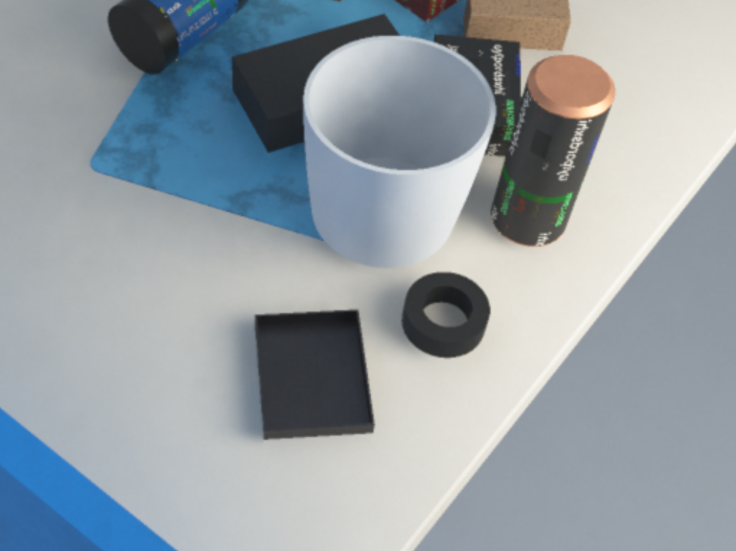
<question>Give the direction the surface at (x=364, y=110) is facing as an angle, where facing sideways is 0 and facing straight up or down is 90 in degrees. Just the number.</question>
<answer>6</answer>
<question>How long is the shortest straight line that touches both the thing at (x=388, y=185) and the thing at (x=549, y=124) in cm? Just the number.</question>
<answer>1.6</answer>
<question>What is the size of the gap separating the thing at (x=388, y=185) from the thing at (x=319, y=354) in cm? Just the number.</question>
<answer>4.1</answer>
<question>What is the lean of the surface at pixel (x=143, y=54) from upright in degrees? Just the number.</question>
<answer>0</answer>
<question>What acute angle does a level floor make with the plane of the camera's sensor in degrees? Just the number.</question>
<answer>36</answer>
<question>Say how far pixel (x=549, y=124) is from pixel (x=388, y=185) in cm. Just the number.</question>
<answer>10.3</answer>
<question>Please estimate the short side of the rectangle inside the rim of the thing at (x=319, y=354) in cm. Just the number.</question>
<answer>6.4</answer>
